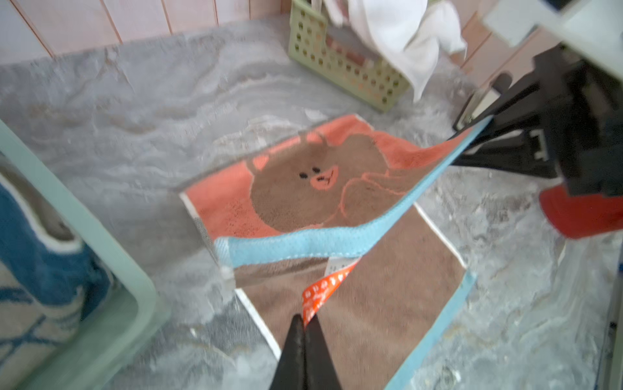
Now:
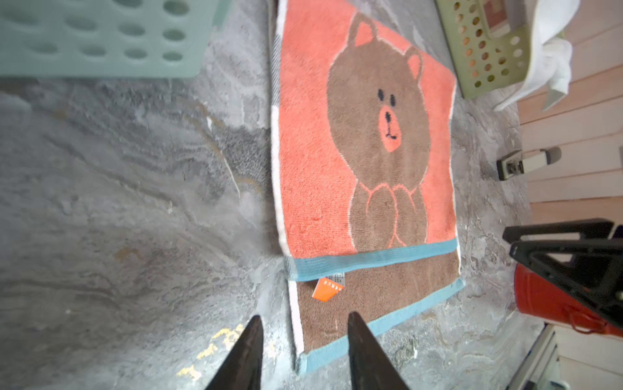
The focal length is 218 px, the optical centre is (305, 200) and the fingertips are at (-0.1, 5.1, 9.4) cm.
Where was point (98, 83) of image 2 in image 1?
[124, 366]
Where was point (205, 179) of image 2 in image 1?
[207, 372]
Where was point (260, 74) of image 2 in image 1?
[210, 268]
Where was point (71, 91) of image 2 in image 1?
[113, 384]
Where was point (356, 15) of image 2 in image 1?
[245, 160]
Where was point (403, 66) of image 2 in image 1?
[307, 146]
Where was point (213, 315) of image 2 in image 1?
out of view
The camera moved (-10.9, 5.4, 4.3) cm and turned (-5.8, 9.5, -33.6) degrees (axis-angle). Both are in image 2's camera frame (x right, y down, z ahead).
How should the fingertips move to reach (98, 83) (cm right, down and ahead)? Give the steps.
In image 1: (124, 366)
Lens distortion: small, but non-square pixels can throw off triangulation
Depth: about 10.9 cm
Right of the camera: about -10.3 cm
Down from the camera: about -5.5 cm
Offset = (right, down, depth) - fingertips = (-10.3, -5.5, 10.9) - (-0.1, 5.1, 9.4) = (-10.2, -10.6, 1.5) cm
Between the fingers? no
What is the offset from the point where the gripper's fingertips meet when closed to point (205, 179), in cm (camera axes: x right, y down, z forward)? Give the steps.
In image 1: (207, 372)
Lens distortion: small
Without the rotation = (207, 372) rotated by (5.8, -9.5, 33.6) degrees = (87, 262)
Parallax in x = 87 - 205 = -118 px
Pixels from centre = 87 - 305 = -218 px
Depth = (focal length * move right - pixels from centre * move ahead) / parallax = (218 * (-10.9) - (-218) * 4.3) / (-118) = (-2376.2 - (-937.4)) / (-118) = -1438.8 / (-118) = 12.2 cm
Right of the camera = (x - centre x) * depth / focal length = (205 - 305) * 12.2 / 218 = -5.6 cm
Down from the camera = (y - centre y) * depth / focal length = (179 - 200) * 12.2 / 218 = -1.2 cm
Offset = (right, down, depth) - fingertips = (-5.6, -1.2, 12.2) - (-0.1, 5.1, 9.4) = (-5.5, -6.3, 2.8) cm
Between the fingers? no
